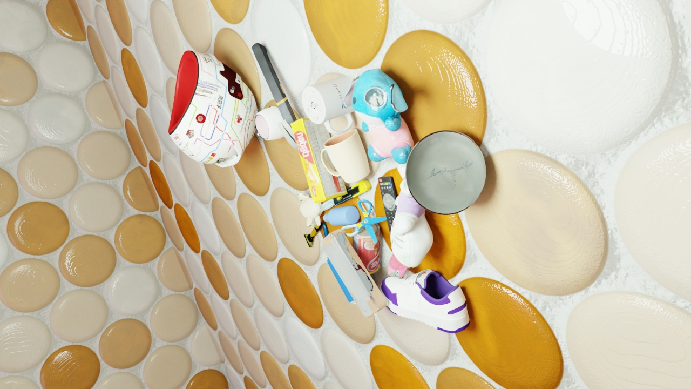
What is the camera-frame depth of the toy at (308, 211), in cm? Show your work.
Opposite edges: (306, 190), (316, 227)
Physical size across the view: about 10.8 cm
Size in the image = sqrt((316 - 306)^2 + (227 - 190)^2) = 38 px
Focal length: about 500 px
Distance from the camera = focal length * physical size / size in the image = 500 * 10.8 / 38 = 142.1 cm
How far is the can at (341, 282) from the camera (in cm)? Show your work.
Opposite edges: (326, 258), (352, 302)
Physical size across the view: about 13.5 cm
Size in the image = sqrt((352 - 326)^2 + (302 - 258)^2) = 51 px
Distance from the camera = focal length * physical size / size in the image = 500 * 13.5 / 51 = 132.4 cm
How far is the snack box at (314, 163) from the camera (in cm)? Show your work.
Opposite edges: (305, 118), (330, 199)
Physical size across the view: about 20.3 cm
Size in the image = sqrt((330 - 305)^2 + (199 - 118)^2) = 85 px
Distance from the camera = focal length * physical size / size in the image = 500 * 20.3 / 85 = 119.4 cm
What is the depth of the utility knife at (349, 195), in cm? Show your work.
Opposite edges: (321, 209), (370, 182)
Physical size across the view: about 14.1 cm
Size in the image = sqrt((370 - 321)^2 + (209 - 182)^2) = 56 px
Distance from the camera = focal length * physical size / size in the image = 500 * 14.1 / 56 = 125.9 cm
